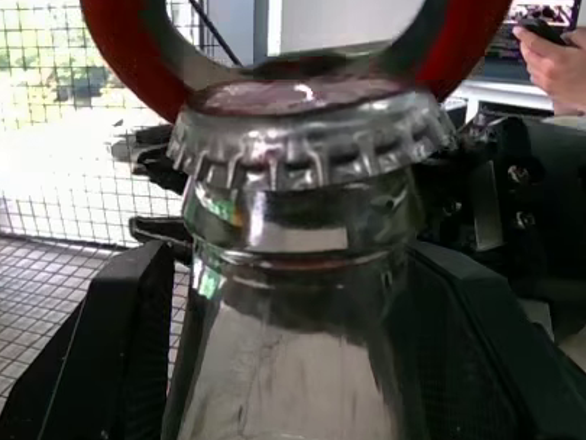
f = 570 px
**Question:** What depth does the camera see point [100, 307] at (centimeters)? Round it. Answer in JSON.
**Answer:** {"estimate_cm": 7}

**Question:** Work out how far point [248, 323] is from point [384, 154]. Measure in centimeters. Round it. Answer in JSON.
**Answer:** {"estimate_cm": 3}

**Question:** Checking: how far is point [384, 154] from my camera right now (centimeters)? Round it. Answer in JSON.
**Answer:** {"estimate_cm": 7}

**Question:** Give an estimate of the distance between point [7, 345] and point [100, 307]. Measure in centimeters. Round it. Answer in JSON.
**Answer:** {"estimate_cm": 27}

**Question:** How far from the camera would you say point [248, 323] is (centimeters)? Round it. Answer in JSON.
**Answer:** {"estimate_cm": 8}

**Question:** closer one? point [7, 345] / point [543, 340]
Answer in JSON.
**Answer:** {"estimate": "point [543, 340]"}

